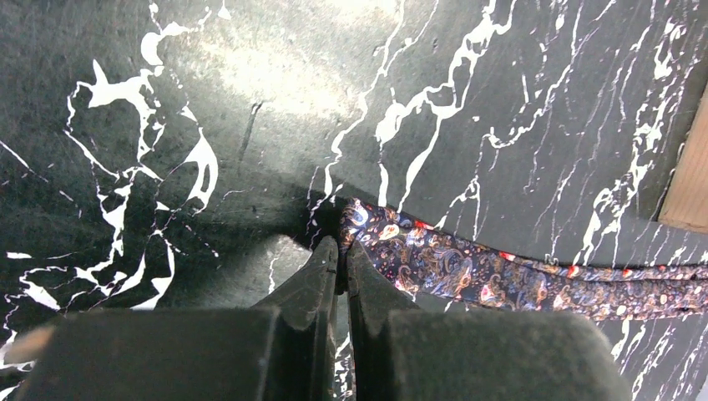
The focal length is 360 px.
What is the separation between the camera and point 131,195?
5.14 inches

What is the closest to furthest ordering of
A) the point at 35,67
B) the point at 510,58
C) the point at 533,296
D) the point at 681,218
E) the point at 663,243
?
the point at 35,67, the point at 510,58, the point at 533,296, the point at 681,218, the point at 663,243

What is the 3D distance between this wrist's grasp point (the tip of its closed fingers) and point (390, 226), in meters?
0.04

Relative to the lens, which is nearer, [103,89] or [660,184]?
[103,89]

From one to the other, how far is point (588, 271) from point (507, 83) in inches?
7.35

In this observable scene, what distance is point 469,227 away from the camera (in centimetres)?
22.0

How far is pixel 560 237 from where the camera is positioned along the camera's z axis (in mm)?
271

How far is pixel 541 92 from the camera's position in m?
0.22

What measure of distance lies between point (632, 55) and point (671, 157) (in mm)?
131

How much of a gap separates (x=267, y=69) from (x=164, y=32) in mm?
37

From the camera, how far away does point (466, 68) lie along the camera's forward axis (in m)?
0.19

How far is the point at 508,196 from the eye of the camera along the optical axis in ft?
0.75

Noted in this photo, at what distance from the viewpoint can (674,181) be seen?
1.097 feet

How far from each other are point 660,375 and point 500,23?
1.762 feet

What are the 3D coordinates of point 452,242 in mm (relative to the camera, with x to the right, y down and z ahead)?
(62, 23, 211)

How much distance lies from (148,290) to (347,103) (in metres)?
0.11

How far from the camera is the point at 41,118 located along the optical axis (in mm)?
113

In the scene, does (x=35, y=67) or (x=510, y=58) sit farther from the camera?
(x=510, y=58)

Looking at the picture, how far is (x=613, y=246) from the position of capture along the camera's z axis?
0.32 m

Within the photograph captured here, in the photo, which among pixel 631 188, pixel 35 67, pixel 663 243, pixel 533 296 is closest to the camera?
pixel 35 67

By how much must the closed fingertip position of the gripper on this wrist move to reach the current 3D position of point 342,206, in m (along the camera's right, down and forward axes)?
(0.000, -0.016, 0.025)

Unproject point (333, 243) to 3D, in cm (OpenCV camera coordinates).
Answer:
(-0.5, 1.5, 13.8)

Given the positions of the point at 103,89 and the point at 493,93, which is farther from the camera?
the point at 493,93

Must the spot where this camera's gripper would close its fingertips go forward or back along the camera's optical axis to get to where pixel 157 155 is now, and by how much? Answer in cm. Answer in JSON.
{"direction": "back", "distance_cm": 1.8}

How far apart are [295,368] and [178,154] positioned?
0.11 m

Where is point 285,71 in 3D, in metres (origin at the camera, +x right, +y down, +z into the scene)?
(-0.025, -0.053, 0.145)

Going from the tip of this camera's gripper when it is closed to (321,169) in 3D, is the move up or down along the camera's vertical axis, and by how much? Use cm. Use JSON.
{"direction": "up", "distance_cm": 3.3}
